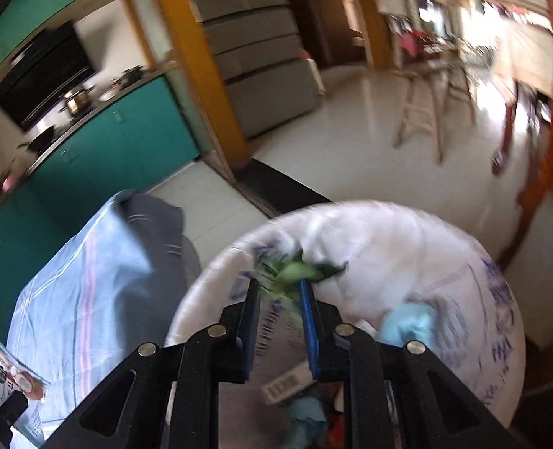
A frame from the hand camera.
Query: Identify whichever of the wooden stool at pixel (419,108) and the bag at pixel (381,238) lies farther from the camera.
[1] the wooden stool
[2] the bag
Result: [1] the wooden stool
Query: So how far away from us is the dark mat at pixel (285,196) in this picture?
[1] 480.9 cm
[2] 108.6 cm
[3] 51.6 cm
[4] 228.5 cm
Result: [2] 108.6 cm
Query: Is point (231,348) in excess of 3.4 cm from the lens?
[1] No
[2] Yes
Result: [2] Yes
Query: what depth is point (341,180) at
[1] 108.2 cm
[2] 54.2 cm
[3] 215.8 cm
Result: [1] 108.2 cm
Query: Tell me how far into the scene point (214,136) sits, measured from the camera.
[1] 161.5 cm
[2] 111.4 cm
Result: [2] 111.4 cm
